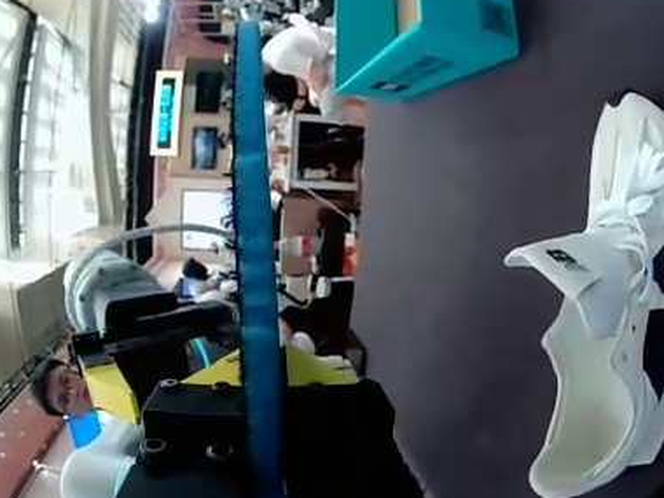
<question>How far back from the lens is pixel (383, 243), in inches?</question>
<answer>31.7 inches.</answer>
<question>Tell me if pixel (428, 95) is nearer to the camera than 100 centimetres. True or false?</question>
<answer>True.</answer>
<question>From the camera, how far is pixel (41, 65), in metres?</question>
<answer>3.876 metres.</answer>
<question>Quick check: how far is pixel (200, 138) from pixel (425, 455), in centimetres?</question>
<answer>649.8 centimetres.</answer>
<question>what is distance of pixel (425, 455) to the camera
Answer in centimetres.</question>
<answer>55.1 centimetres.</answer>
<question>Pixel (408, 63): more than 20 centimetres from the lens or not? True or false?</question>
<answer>True.</answer>
